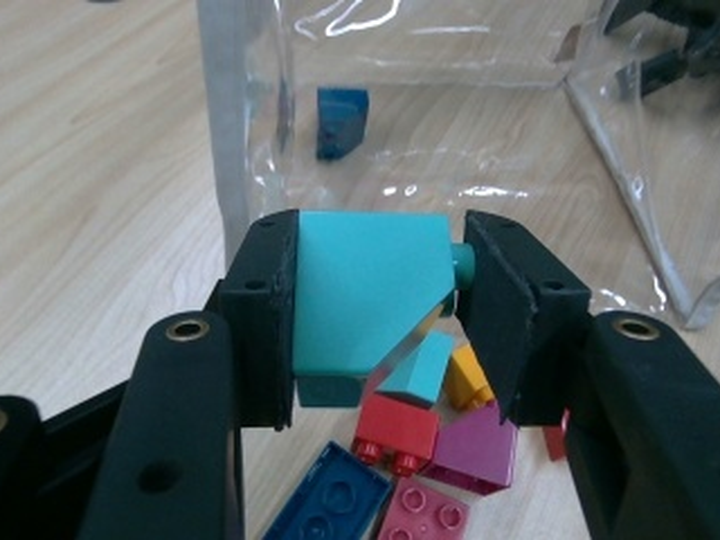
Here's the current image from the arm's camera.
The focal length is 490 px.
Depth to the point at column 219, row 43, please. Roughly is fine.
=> Its depth is about 4 inches.
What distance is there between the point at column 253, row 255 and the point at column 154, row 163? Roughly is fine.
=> I get 9 inches.
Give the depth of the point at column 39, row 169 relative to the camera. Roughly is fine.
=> 11 inches.
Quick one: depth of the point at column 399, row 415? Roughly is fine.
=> That's 8 inches.
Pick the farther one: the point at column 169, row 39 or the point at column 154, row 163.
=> That's the point at column 169, row 39.
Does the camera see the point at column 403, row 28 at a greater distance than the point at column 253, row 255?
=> Yes
